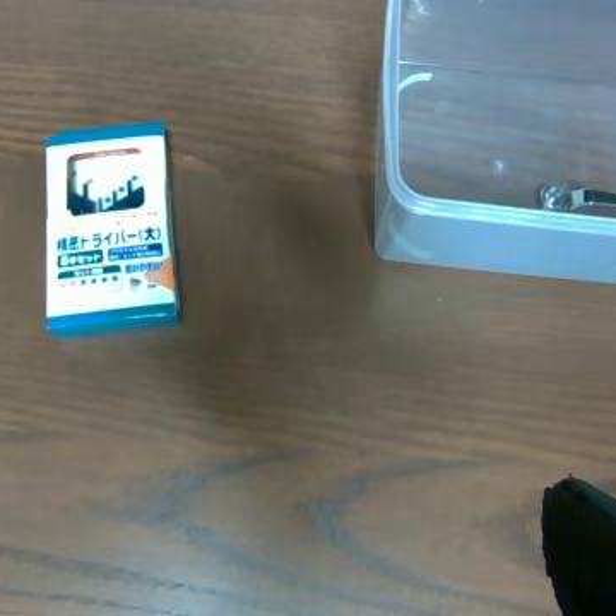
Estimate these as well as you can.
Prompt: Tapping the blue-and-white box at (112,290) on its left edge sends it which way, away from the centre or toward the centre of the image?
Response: Toward the centre.

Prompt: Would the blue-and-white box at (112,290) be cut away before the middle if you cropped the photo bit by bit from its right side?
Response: No.

